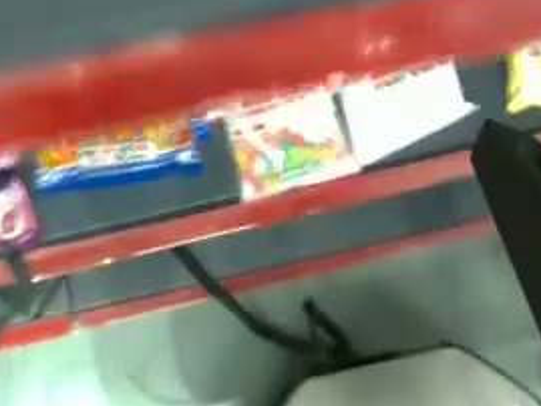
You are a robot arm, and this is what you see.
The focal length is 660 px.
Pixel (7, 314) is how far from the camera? approx. 36.8 in
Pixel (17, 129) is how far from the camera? approx. 10.1 in
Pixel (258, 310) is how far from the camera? approx. 43.9 in
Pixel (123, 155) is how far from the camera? approx. 24.0 in
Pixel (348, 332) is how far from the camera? approx. 45.3 in
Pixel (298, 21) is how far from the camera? approx. 10.3 in
